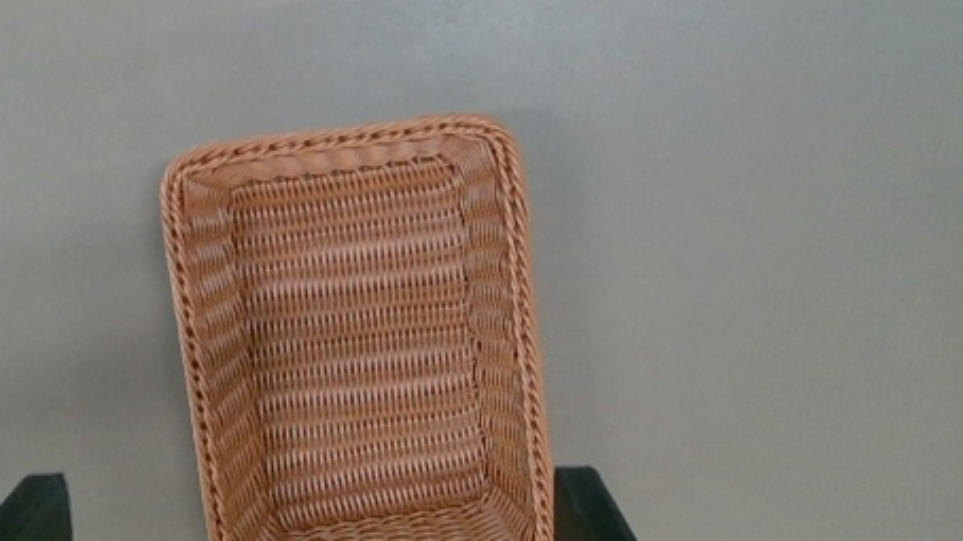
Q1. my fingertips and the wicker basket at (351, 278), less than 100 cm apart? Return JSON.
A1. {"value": true}

